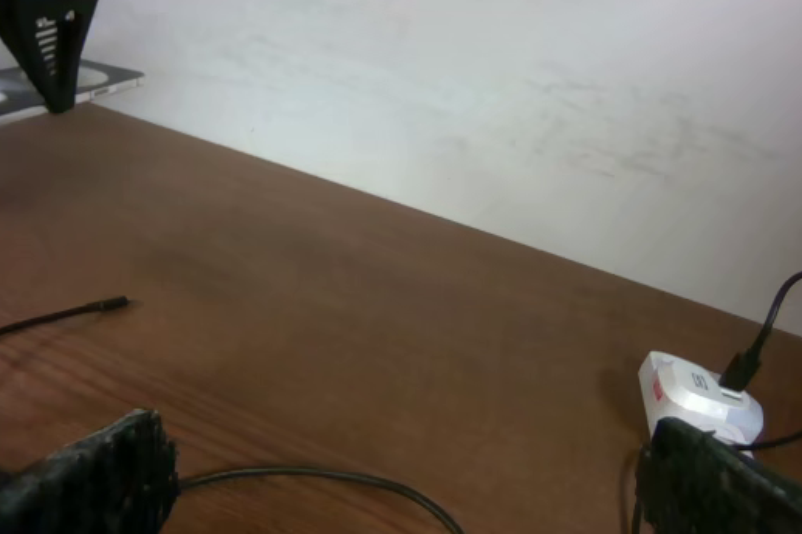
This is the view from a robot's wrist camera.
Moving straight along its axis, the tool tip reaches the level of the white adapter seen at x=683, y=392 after 7.8 in.
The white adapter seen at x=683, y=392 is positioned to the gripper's right.
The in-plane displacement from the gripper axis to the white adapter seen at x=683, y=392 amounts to 7.1 in to the right and 6.0 in down.
